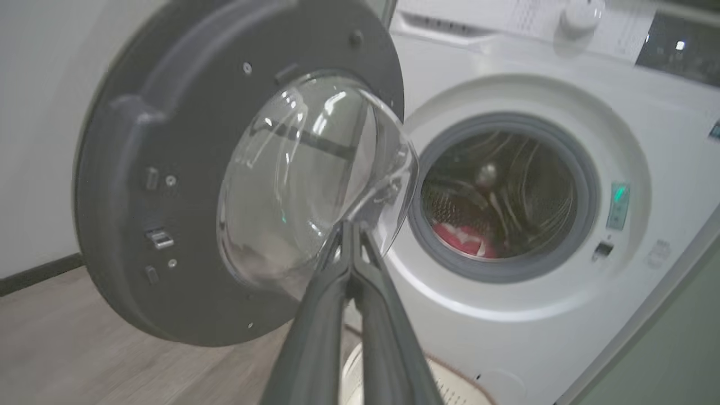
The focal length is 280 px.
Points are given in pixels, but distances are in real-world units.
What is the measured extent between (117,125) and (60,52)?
0.728 meters

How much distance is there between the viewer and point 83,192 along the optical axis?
0.573ft

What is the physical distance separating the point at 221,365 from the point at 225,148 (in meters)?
0.637

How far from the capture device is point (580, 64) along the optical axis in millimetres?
419

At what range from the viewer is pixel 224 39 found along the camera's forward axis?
7.63 inches

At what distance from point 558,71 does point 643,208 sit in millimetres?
259

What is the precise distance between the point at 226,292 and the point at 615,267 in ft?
2.010

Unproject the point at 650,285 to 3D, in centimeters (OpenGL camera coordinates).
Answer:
(49.2, -15.5, -44.0)

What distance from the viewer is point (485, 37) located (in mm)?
453

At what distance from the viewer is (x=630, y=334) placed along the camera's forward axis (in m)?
0.490

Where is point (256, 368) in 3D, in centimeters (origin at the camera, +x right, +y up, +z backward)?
(-24.0, -41.2, -64.3)

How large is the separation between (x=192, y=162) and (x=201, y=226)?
0.187 ft

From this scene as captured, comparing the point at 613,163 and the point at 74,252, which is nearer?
the point at 613,163

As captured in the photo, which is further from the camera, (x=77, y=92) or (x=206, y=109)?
(x=77, y=92)

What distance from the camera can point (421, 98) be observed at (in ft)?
1.682

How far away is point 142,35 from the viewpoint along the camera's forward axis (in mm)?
172

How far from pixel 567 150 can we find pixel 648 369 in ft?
1.469

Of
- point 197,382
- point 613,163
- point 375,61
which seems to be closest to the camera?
point 375,61

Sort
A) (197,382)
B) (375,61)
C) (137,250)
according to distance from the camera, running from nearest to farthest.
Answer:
(137,250), (375,61), (197,382)

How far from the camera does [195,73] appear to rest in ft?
0.613

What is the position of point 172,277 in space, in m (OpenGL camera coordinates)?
(-0.157, -0.071, -0.229)

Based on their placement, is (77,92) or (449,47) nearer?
(449,47)

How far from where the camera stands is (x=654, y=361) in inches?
18.58
